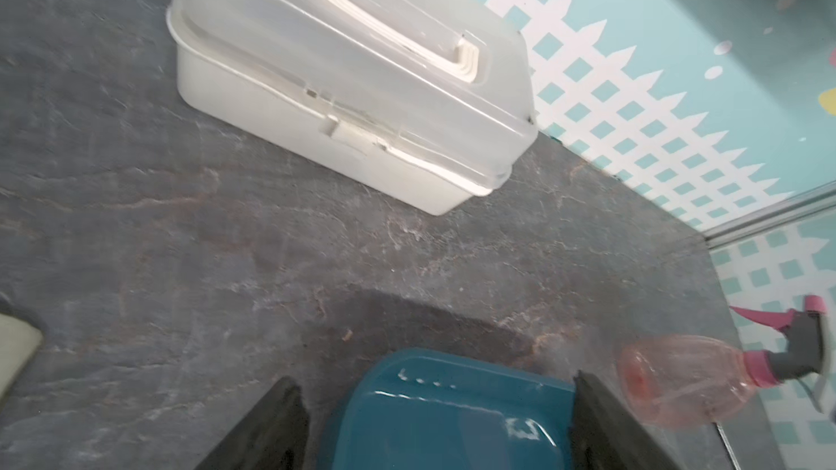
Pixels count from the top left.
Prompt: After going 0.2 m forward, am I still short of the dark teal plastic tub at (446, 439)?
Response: nope

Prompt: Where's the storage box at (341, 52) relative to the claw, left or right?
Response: left

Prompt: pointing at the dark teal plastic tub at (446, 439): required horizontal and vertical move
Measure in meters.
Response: right 0.012; down 0.197

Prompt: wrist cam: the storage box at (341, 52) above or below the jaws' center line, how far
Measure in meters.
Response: up 0.051

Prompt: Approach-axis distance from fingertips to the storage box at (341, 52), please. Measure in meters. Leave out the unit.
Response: 0.185

